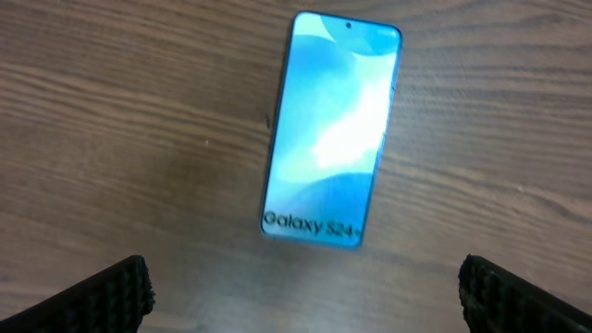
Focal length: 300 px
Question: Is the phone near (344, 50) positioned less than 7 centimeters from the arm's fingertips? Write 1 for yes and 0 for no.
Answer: 0

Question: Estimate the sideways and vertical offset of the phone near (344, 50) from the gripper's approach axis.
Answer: right by 3.2 centimeters, up by 5.4 centimeters

